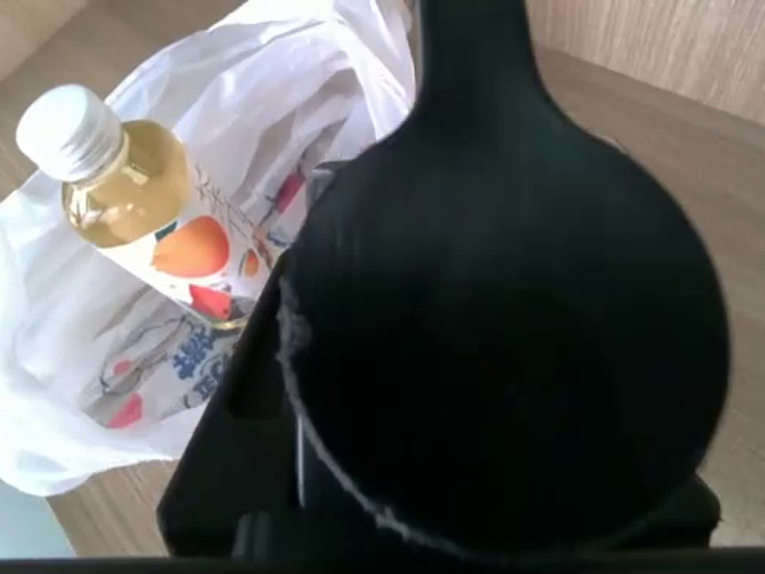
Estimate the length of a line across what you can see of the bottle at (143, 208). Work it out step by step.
True size ~ 6.3 cm
Edges: (101, 251), (191, 161)
Apparent size = sqrt((191 - 101)**2 + (251 - 161)**2) = 127 px
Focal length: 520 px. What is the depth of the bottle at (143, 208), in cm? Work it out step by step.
Depth = focal length * true size / apparent size = 520 * 6.3 / 127 = 25.8 cm
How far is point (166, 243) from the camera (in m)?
0.262
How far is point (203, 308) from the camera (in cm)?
32.5
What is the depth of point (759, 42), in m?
0.288
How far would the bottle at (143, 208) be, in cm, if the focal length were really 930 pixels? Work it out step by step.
Depth = focal length * true size / apparent size = 930 * 6.3 / 127 = 46.1 cm
